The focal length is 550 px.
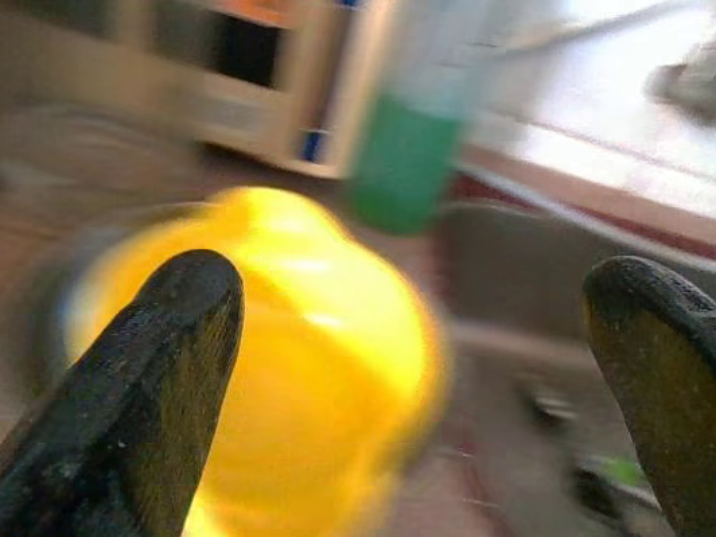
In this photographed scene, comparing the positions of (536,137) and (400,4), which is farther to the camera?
(536,137)

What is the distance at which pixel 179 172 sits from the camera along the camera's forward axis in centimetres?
27.7

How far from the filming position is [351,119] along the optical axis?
298 millimetres

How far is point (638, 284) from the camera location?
3.29 inches

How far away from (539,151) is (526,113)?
0.135 ft

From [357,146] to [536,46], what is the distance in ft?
0.752

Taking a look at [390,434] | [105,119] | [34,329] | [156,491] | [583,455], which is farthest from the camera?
[583,455]

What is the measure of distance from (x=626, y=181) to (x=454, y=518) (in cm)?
43.1

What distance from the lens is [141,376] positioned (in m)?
0.065

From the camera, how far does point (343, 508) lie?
14.3 centimetres

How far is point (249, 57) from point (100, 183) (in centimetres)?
9.7

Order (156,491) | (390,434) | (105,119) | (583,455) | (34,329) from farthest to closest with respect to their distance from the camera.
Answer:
(583,455)
(105,119)
(34,329)
(390,434)
(156,491)

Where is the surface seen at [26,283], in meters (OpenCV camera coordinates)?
(-0.136, 0.006, 0.225)

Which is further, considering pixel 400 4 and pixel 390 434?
pixel 400 4

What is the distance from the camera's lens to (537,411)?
0.466 metres

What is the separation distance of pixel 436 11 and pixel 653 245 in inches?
12.20

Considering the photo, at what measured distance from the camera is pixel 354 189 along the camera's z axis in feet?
1.076

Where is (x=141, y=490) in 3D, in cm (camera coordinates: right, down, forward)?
(-2.5, 2.6, 6.5)

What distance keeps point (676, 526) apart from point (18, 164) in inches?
10.68

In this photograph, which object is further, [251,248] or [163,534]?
[251,248]

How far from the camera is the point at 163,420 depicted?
68mm

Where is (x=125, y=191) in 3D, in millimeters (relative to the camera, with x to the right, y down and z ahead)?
(-110, -37, 258)

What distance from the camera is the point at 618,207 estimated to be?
1.594ft
